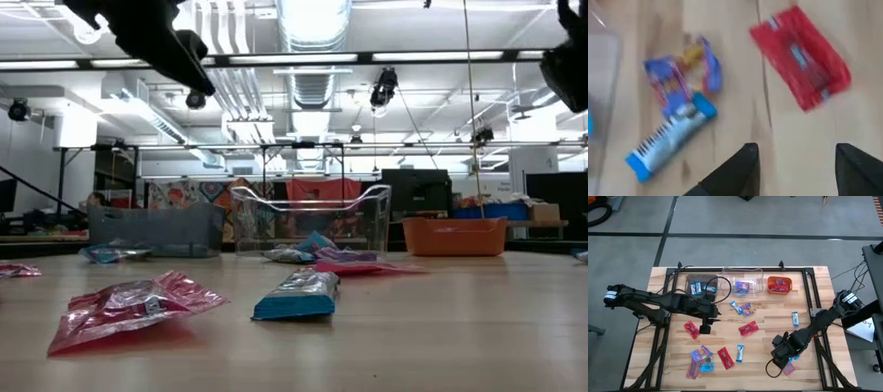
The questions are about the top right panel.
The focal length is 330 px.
(1) Give your best guess for how wide the red candy at (x=801, y=67) is.
Solution: roughly 5.8 centimeters
(2) Quick one: depth of the red candy at (x=801, y=67)?
Solution: Depth: 31.9 centimeters.
